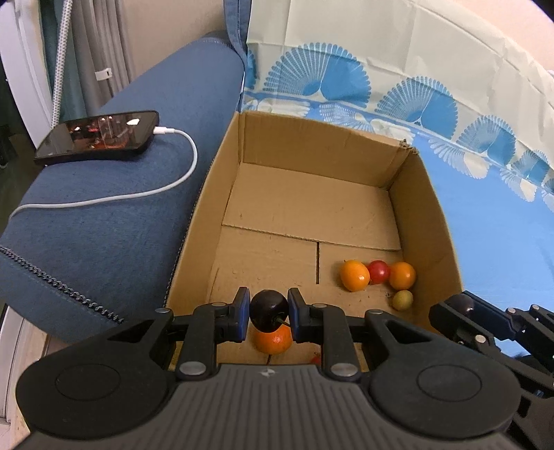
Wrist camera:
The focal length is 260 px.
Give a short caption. Gripper over a box of fruit
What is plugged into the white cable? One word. Phone
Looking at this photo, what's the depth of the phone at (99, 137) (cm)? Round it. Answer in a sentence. The phone at (99, 137) sits about 22 centimeters away.
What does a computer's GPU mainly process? Graphics
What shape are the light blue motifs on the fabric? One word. Fans
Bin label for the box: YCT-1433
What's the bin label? YCT-1433
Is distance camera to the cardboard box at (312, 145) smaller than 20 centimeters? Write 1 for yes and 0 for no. 0
